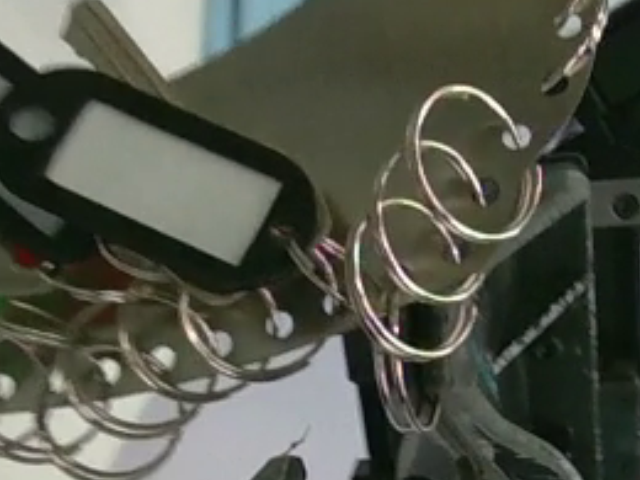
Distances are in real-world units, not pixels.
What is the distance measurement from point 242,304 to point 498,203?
3.8 centimetres

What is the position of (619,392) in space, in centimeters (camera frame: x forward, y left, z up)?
(22.0, -7.0, -3.6)

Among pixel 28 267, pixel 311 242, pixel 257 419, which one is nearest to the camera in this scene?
pixel 311 242

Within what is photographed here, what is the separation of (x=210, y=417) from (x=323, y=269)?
0.727m

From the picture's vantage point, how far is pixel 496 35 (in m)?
0.144

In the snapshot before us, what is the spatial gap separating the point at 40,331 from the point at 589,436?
12.2cm

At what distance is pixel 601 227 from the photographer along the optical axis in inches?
8.35

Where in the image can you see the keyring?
(225, 92)

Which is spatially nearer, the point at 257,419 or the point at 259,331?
the point at 259,331

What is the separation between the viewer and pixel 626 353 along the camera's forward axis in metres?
0.222

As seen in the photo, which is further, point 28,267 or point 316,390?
point 316,390

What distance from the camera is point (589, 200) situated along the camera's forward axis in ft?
0.675

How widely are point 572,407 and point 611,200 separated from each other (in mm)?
46

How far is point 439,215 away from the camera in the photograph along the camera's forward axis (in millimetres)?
127

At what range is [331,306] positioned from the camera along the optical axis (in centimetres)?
13.1

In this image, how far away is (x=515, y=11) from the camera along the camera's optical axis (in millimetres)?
144

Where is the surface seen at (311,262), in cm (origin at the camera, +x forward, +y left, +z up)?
(12.6, 0.1, -0.3)

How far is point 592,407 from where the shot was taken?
20.7 centimetres
